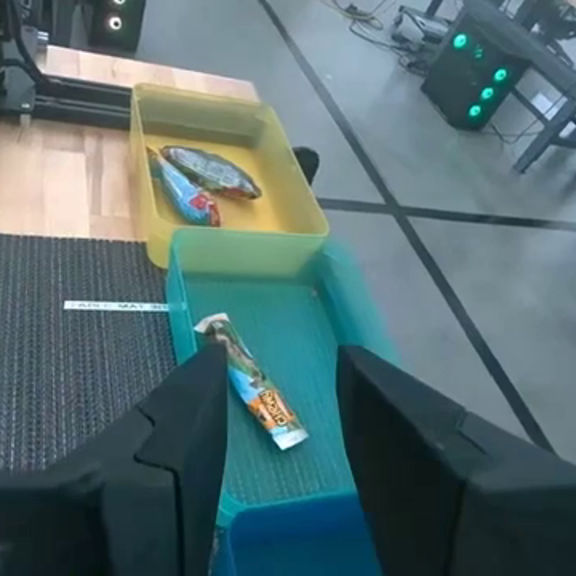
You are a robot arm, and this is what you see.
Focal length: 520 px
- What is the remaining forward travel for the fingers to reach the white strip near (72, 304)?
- 334 millimeters.
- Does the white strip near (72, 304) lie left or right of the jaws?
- Left.
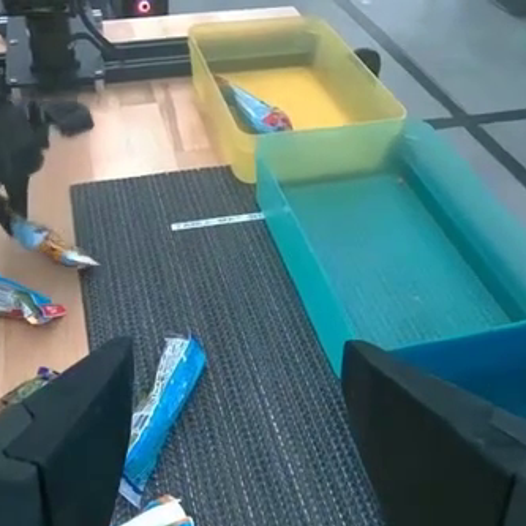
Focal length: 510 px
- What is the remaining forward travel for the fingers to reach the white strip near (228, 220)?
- 411 millimeters.
